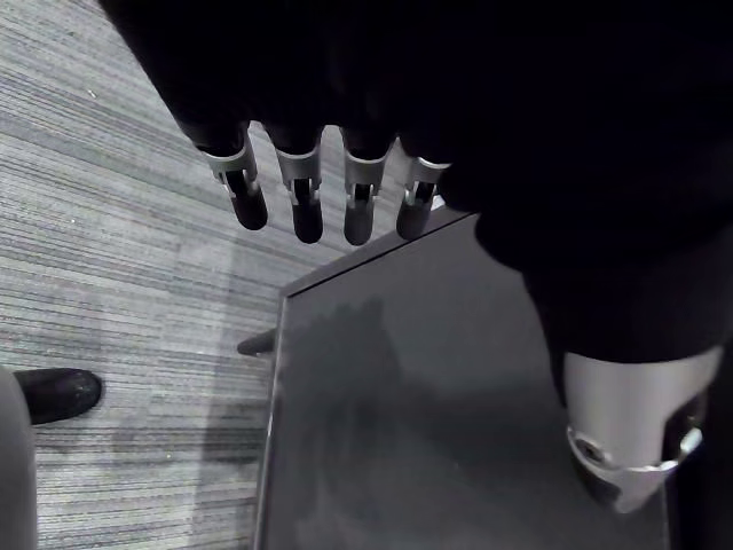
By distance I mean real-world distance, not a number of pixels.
A straight line from point <629, 301> to point <230, 438> would be 63.9cm long.
When point <20, 335> and point <337, 272> are compared by camera distance, the farther is point <20, 335>.
For point <194, 307> versus point <487, 402>, the deeper object is point <194, 307>.
The depth of point <629, 301> is 5.6cm.
